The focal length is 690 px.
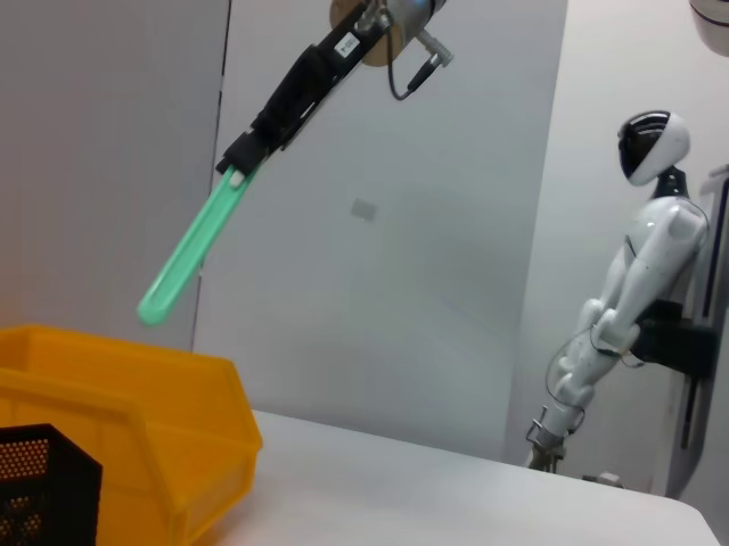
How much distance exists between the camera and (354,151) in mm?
825

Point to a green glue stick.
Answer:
(189,250)

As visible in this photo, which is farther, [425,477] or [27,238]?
[425,477]

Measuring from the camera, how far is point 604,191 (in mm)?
2408

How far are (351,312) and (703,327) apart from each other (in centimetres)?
134.0

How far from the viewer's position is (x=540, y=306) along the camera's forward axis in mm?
2462

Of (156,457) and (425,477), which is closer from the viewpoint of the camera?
(156,457)

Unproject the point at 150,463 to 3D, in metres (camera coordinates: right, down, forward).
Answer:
(-0.122, 0.111, 0.413)

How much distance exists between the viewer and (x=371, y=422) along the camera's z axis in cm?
83.6

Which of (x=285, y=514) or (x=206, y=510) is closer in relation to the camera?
(x=206, y=510)

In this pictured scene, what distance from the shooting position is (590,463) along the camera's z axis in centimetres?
242.8

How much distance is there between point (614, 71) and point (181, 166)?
1975 millimetres

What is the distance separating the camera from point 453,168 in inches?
31.79

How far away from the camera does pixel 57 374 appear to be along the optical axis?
0.57 meters

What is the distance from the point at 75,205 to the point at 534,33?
1.709 ft

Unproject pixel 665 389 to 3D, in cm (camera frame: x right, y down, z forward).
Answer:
(105.0, 38.9, 238.4)

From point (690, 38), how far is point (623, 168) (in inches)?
26.63

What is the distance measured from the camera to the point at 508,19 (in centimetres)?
78.7
